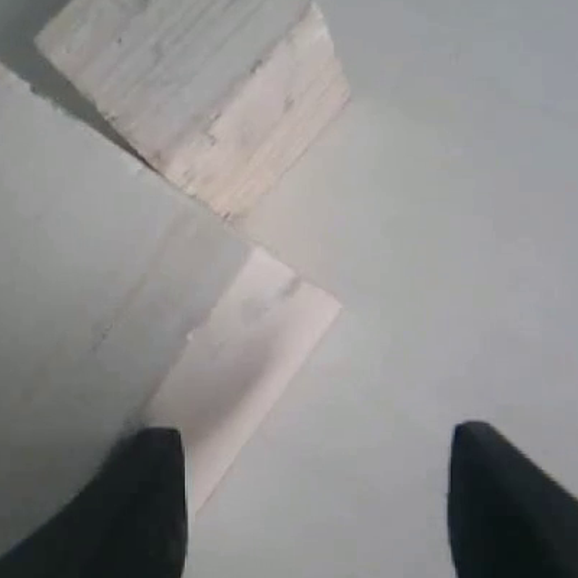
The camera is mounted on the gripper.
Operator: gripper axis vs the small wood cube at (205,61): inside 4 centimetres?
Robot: No.
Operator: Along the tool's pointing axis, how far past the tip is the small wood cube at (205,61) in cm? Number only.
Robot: 6.4
